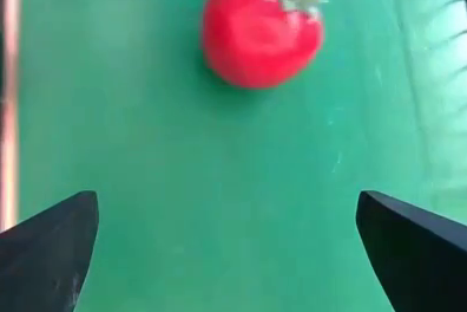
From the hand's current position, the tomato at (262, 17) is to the right.
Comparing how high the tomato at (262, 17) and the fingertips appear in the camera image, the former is higher.
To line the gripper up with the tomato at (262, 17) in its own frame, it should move 0.021 meters to the right and 0.051 meters up.
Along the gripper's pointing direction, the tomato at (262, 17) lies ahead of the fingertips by 0.123 meters.
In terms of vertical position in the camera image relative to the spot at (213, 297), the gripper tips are further up.
